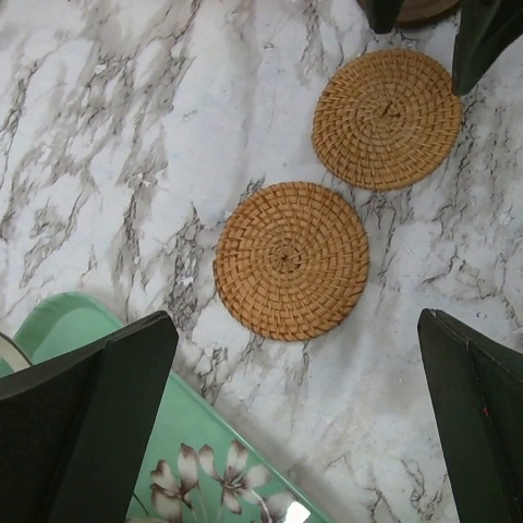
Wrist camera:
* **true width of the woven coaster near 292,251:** 10.6 centimetres
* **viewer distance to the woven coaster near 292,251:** 28.4 centimetres
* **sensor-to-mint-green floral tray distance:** 27.8 centimetres
